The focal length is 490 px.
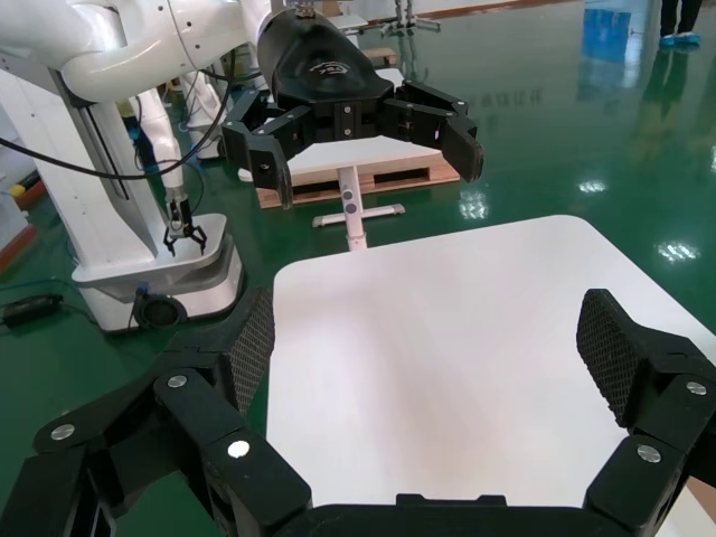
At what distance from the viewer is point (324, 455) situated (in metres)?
0.522

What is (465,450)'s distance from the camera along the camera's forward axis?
1.682ft

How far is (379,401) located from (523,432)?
6.60 inches

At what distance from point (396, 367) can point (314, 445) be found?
0.481 ft

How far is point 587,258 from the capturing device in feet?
2.583

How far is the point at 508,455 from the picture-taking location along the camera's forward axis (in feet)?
1.642

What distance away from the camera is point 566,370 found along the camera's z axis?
590 millimetres

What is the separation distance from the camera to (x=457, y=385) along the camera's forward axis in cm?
59.0

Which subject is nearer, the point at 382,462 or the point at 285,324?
the point at 382,462

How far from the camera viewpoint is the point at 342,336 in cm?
68.0

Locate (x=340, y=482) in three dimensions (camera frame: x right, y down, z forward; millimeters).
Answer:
(-17, 218, 496)

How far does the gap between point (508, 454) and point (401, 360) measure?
18.3cm

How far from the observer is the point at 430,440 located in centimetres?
52.8

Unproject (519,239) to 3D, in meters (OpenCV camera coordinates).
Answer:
(0.291, -0.051, 0.857)

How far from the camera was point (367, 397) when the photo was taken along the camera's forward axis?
0.586 m

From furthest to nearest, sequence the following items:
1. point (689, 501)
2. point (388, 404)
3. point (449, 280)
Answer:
1. point (449, 280)
2. point (388, 404)
3. point (689, 501)

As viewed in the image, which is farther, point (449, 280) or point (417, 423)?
point (449, 280)

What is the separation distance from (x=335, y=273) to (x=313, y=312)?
105mm

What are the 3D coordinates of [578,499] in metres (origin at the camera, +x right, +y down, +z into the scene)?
(0.215, 0.225, 0.452)

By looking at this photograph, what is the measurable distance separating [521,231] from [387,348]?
394mm

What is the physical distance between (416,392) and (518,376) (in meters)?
0.130

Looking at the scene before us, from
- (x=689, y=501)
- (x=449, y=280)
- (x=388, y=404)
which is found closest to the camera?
(x=689, y=501)

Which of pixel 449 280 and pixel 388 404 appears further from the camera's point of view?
pixel 449 280
